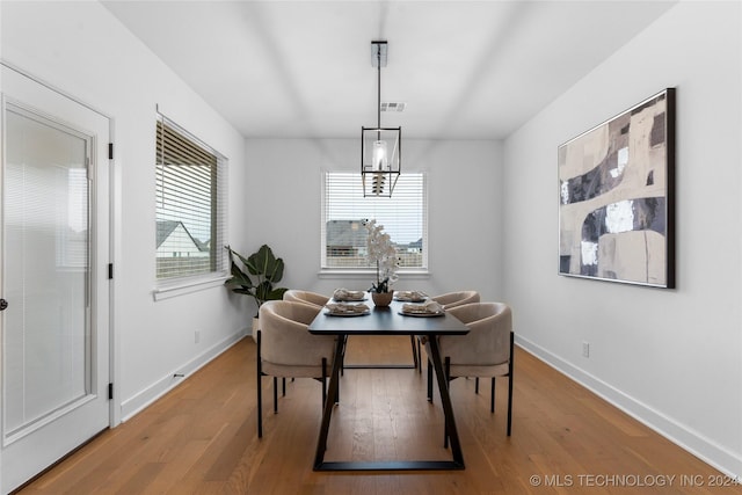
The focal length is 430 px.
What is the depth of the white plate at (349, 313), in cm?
263.9
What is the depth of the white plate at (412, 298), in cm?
342.2
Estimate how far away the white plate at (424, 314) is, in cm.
263.5
